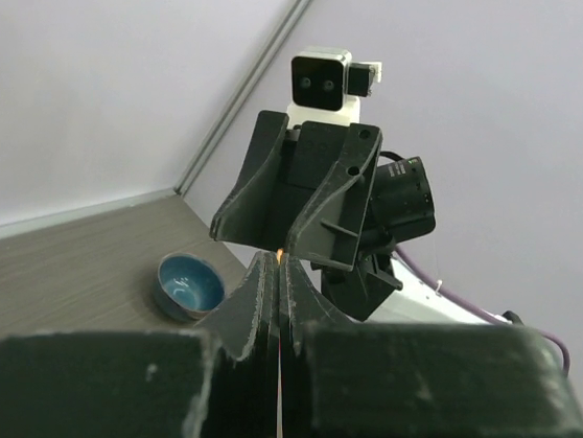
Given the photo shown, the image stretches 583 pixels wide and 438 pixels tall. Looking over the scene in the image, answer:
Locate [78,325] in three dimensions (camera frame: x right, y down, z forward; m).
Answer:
(-0.337, 0.169, 0.646)

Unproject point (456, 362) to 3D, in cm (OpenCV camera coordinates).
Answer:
(1.3, 1.1, 3.3)

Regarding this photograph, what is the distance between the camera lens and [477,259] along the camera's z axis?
0.809 metres

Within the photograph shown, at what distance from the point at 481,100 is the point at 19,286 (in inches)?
33.19

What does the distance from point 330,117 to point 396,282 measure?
180 mm

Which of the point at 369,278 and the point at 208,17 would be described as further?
the point at 208,17

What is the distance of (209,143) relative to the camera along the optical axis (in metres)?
1.015

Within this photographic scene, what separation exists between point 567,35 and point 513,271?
1.380 ft

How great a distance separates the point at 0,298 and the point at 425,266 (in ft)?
2.484

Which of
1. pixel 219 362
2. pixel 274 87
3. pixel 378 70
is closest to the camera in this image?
pixel 219 362

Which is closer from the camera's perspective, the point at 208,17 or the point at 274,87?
the point at 208,17

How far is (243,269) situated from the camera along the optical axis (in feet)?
3.320

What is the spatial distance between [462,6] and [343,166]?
638 mm

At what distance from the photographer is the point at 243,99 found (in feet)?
3.128

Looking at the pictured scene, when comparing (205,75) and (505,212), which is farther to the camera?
(205,75)

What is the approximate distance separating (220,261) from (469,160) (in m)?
0.577

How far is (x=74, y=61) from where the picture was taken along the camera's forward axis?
22.36 inches

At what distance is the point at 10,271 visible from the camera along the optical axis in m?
0.641

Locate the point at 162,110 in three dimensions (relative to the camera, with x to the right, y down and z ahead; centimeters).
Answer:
(-25.6, -21.5, 80.2)

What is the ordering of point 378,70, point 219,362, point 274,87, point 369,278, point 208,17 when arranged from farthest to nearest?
point 274,87 → point 208,17 → point 369,278 → point 378,70 → point 219,362

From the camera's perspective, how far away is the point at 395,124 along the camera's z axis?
0.821m

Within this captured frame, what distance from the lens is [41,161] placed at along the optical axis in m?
0.659

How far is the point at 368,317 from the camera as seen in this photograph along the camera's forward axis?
0.411 meters
